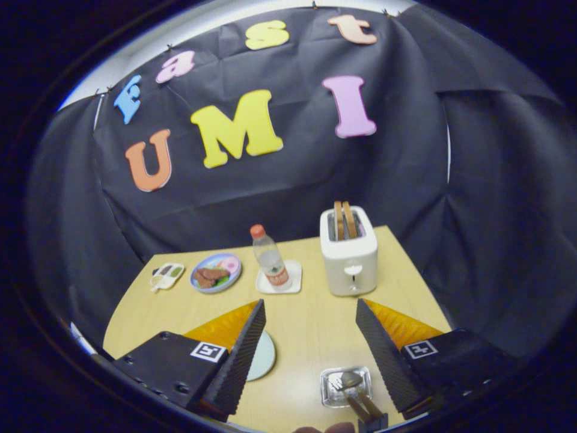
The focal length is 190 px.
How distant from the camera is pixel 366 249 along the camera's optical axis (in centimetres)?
35.9

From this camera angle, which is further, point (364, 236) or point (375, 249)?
point (364, 236)

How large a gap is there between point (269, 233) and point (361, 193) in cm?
44.5

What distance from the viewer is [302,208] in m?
0.808

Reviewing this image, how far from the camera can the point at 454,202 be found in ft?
1.894

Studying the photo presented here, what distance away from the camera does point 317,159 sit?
708mm

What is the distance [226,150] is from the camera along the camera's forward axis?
28.34 inches

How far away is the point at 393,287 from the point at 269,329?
0.343 metres

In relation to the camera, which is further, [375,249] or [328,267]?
[328,267]

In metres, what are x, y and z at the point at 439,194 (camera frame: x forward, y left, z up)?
(0.644, -0.646, 0.115)

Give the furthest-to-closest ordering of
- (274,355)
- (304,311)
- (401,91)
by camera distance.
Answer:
1. (401,91)
2. (304,311)
3. (274,355)

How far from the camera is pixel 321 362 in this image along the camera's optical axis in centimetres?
28.1

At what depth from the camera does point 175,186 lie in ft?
2.571

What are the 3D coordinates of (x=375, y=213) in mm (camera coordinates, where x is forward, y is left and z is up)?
(786, -380, 18)

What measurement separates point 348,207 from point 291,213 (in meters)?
0.388

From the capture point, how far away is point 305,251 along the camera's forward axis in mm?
666

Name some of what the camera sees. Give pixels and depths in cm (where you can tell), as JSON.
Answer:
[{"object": "small wire cutlery holder", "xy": [330, 397]}, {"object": "spoon", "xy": [350, 380]}, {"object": "white toaster", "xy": [349, 255], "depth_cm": 36.5}, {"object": "bottle", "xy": [270, 257], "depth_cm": 44.1}, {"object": "pale round plate", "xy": [264, 356], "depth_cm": 31.3}, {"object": "wooden table", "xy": [312, 325], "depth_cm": 38.5}]

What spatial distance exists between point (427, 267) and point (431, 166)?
653mm
